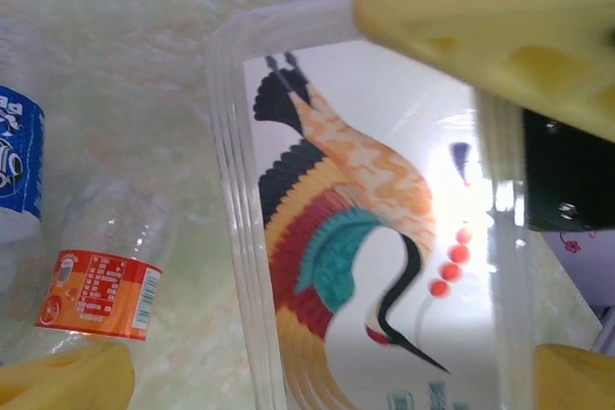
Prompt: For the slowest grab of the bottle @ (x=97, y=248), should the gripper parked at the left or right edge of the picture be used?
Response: Right.

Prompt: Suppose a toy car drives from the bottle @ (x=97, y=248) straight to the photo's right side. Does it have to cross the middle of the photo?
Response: Yes.

